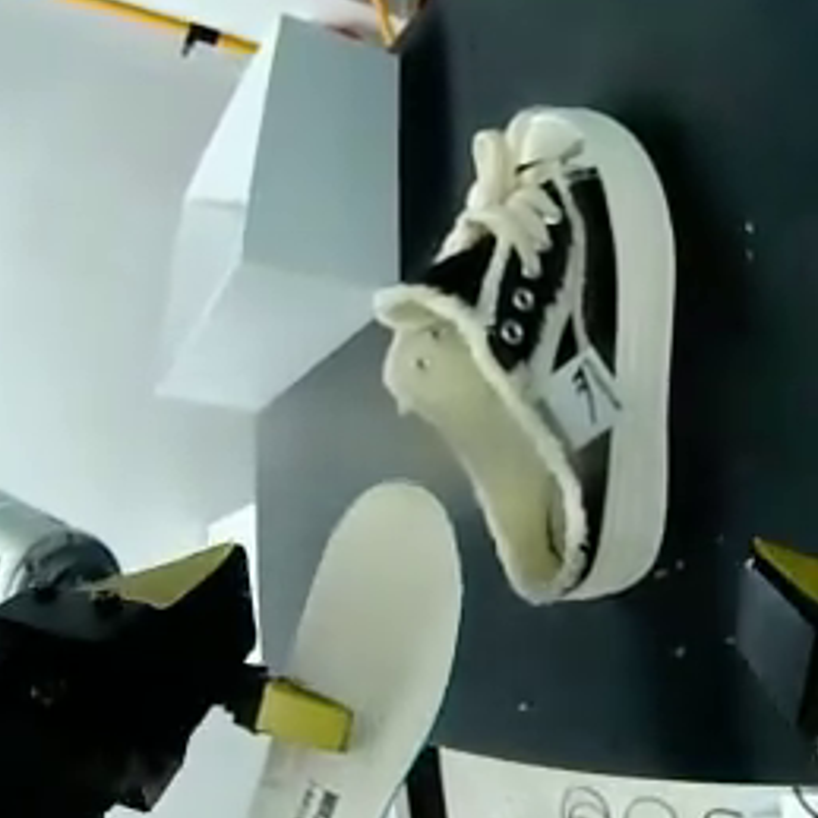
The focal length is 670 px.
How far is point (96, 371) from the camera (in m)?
1.439
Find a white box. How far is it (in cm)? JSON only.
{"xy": [288, 213], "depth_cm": 52.0}
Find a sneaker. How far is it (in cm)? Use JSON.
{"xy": [535, 333], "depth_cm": 28.7}
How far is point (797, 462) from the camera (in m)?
0.252
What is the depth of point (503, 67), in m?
0.499
